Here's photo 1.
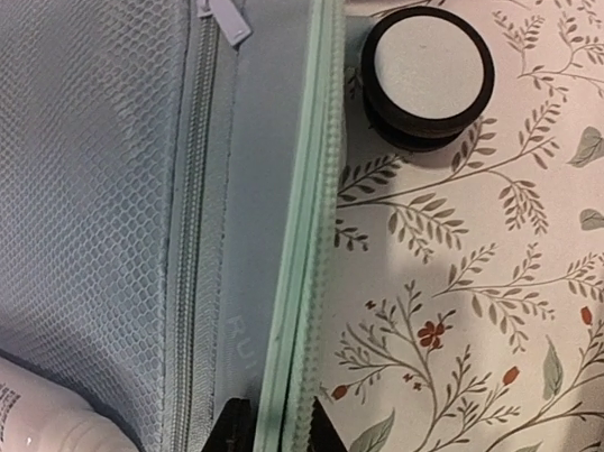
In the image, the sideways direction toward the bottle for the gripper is left.
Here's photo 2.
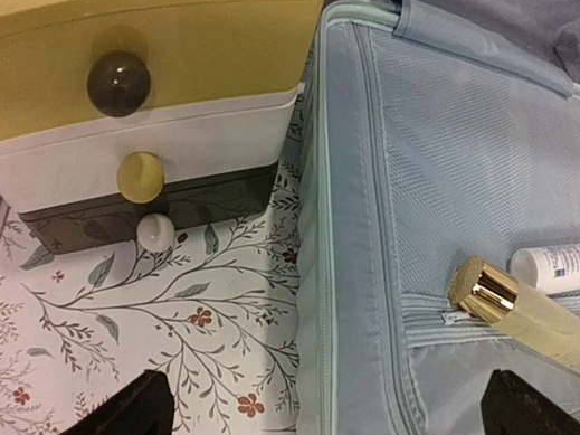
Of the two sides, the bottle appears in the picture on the right.
